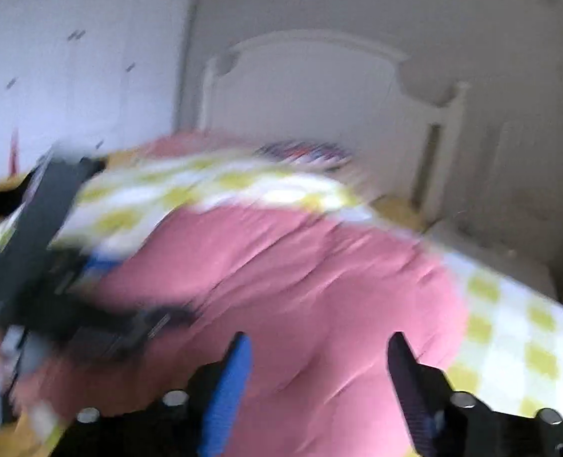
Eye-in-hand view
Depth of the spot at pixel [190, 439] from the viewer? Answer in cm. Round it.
7
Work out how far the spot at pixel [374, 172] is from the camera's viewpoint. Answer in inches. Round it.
49
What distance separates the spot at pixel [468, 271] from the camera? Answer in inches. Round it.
18
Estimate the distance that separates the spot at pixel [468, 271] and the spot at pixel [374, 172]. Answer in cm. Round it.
87
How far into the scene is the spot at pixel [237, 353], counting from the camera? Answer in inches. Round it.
4
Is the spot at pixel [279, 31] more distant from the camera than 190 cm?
No
